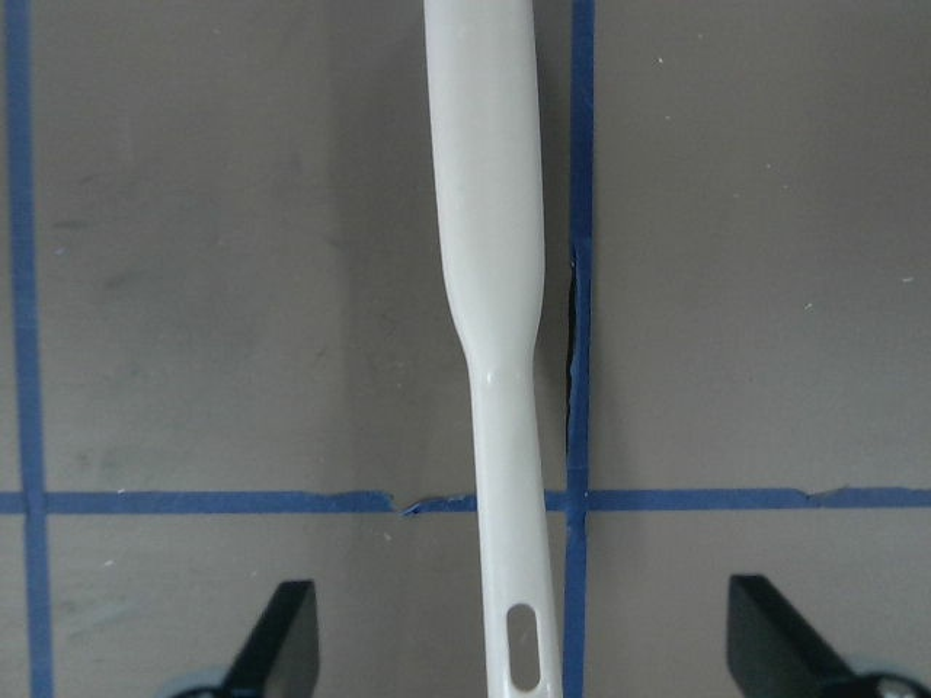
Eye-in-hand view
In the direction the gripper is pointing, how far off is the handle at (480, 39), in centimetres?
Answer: ~10.9cm
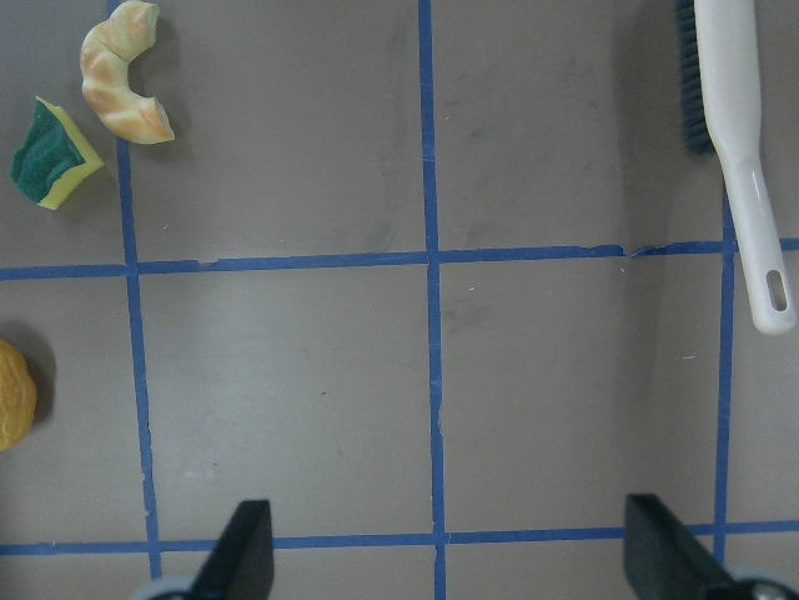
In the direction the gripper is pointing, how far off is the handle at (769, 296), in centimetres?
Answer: ~22.9cm
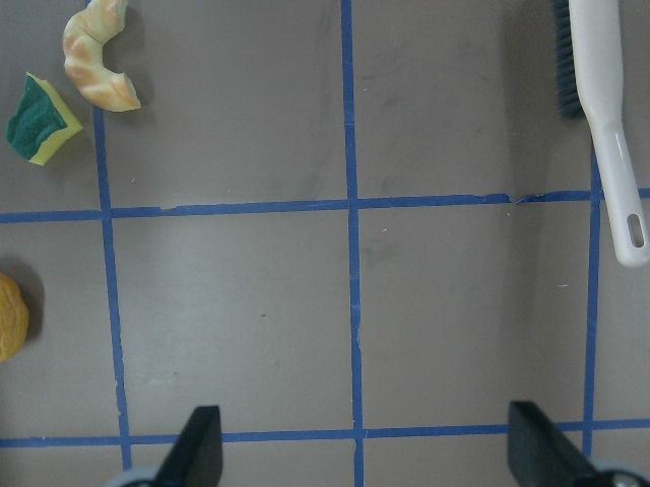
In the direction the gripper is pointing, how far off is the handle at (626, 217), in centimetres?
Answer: ~22.7cm
